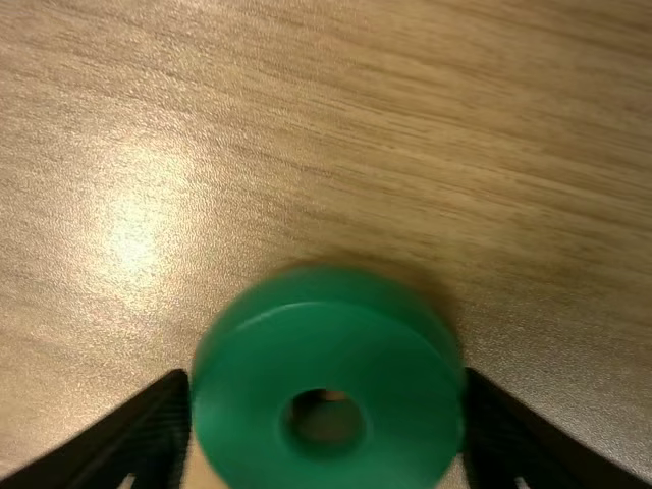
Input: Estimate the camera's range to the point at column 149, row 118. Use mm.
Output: 84 millimeters
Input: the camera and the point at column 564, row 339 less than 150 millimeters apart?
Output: yes
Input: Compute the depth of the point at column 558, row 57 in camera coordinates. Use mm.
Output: 76 millimeters
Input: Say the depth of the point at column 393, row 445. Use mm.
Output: 77 millimeters
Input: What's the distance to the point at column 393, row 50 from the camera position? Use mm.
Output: 77 millimeters
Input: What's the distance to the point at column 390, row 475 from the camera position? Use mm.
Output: 79 millimeters
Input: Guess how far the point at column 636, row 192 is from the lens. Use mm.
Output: 81 millimeters
